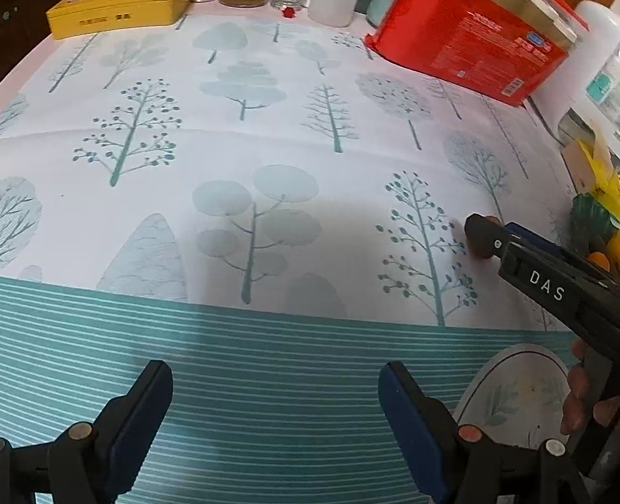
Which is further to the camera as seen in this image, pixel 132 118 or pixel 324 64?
pixel 324 64

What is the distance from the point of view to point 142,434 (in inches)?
2.93

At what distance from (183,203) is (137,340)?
0.090 meters

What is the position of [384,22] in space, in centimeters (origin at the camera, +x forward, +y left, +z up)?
(31.9, -9.8, 28.0)

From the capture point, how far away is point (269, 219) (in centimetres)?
20.5

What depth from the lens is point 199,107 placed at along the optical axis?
9.42 inches

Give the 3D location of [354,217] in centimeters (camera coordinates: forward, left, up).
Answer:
(22.2, -3.1, 2.4)

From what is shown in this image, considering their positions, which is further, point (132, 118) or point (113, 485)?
point (132, 118)

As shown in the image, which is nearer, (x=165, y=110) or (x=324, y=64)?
(x=165, y=110)

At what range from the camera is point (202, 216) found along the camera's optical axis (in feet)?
0.637

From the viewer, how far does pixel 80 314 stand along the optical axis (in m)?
0.148

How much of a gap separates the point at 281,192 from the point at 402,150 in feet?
0.412

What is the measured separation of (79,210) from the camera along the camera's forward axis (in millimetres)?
175

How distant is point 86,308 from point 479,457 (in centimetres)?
19.2

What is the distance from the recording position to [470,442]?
6.8cm

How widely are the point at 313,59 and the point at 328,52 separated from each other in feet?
0.113

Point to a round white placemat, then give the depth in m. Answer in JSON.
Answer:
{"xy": [511, 393], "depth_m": 0.193}

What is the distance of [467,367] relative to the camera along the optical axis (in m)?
0.193

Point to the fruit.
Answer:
(480, 255)
